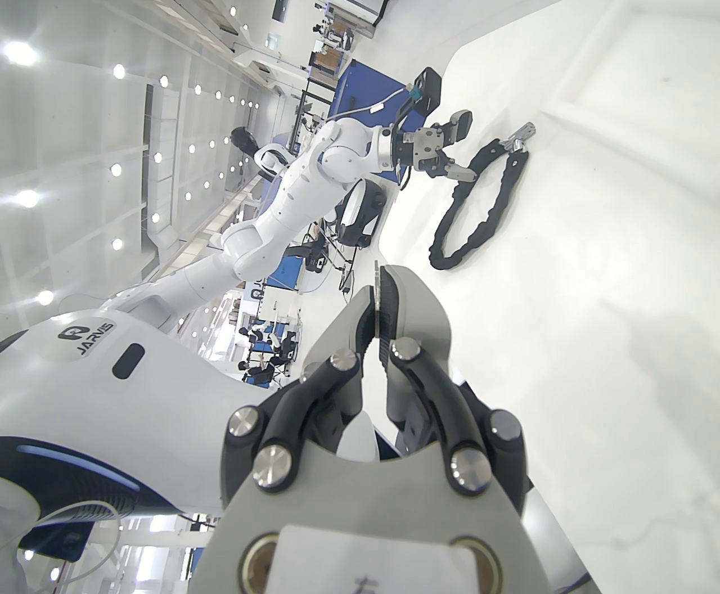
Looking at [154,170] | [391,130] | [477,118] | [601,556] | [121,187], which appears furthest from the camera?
[154,170]

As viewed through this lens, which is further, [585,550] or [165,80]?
[165,80]

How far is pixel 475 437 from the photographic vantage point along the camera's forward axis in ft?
0.20

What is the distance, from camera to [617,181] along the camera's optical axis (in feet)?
0.92

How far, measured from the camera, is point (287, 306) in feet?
14.66

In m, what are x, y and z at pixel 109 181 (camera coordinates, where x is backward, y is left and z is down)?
(-3.610, 3.702, -1.425)

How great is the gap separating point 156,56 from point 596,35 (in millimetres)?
5918

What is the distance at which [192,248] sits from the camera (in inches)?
222.01

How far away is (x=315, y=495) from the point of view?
5.3cm

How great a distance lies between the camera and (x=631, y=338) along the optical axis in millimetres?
236

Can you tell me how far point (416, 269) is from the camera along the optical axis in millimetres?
620

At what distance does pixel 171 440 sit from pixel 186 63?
6.58 m

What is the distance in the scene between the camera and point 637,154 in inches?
9.83

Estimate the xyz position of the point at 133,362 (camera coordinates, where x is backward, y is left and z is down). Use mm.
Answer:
(-375, 343, 121)

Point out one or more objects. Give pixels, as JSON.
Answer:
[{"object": "chain lock", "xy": [477, 208]}]

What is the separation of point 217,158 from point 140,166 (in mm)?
2391

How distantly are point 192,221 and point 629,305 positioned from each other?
7.09m

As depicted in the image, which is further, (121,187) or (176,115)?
(176,115)
